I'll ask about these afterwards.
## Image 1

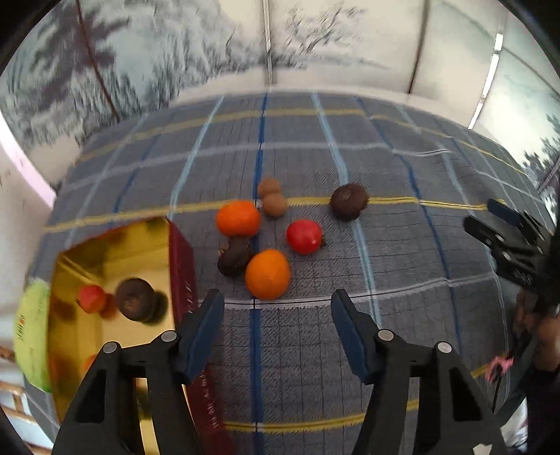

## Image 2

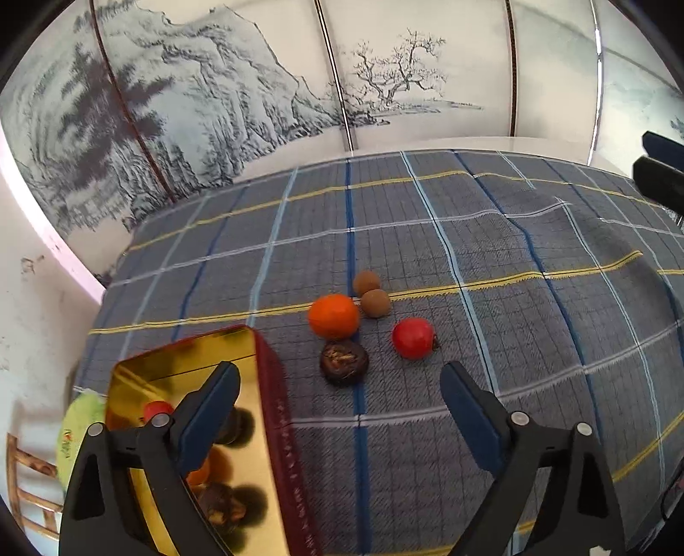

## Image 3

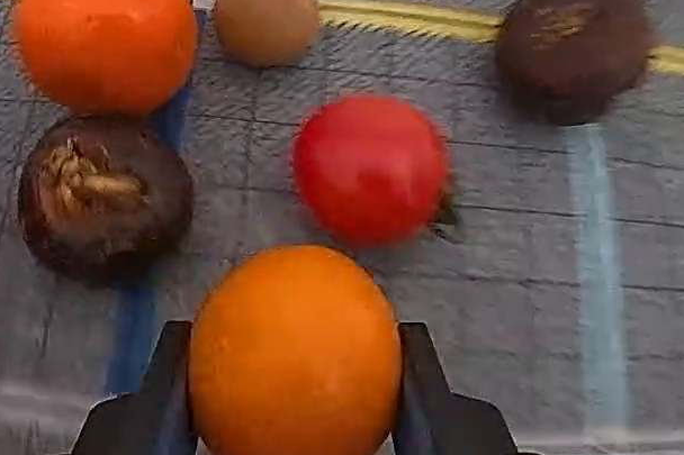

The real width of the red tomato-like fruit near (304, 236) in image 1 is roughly three centimetres.
